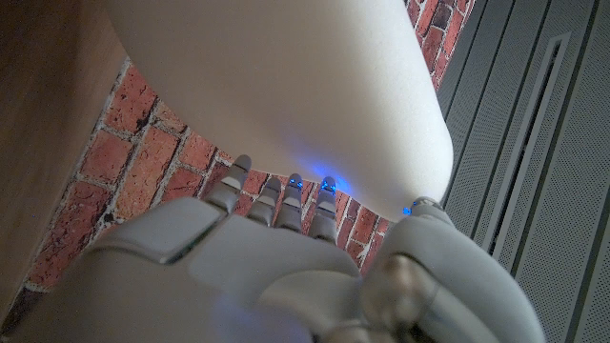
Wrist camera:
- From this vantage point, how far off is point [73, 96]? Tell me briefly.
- The distance from the camera to point [73, 96] is 31.0 cm.
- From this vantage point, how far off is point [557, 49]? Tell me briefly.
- The distance from the camera to point [557, 49] is 115.9 cm.
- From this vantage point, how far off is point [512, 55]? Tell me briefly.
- The distance from the camera to point [512, 55] is 133.7 cm.
